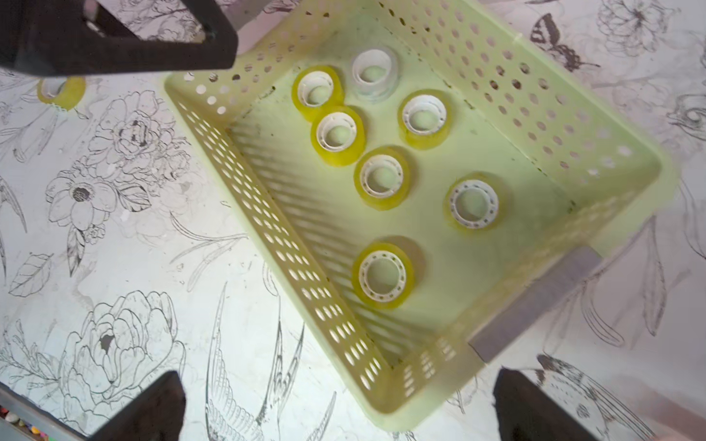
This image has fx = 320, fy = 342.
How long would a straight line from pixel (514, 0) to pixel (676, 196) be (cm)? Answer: Around 20.5 centimeters
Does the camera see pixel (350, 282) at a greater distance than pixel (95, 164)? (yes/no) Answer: No
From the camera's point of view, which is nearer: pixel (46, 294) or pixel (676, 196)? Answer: Pixel (676, 196)
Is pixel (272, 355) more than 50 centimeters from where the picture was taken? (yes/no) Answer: No
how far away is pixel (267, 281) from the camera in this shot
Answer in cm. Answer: Around 29.0 centimeters
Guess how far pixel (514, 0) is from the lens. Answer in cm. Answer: Around 30.5 centimeters
